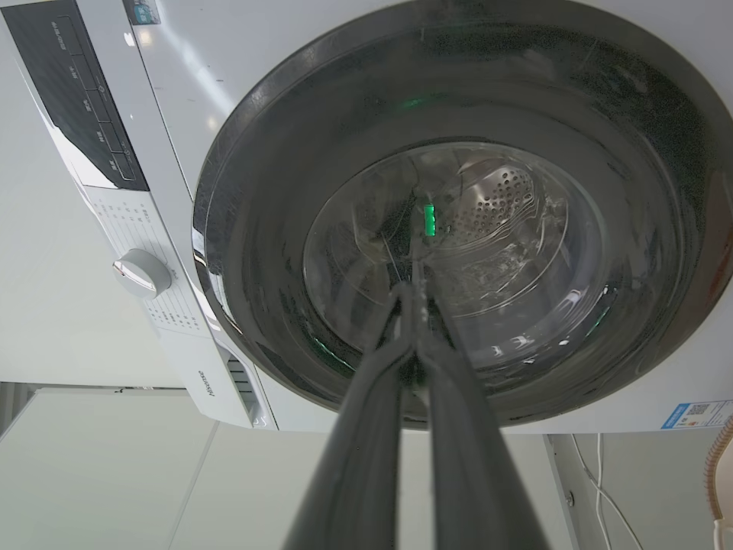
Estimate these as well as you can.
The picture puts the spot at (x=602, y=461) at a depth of 97.6 cm.
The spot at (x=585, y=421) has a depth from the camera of 51.0 cm.
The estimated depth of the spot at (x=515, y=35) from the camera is 21.9 cm.
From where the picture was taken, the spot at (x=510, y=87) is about 24.2 cm away.
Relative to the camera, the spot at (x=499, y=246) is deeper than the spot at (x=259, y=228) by 8.4 cm.
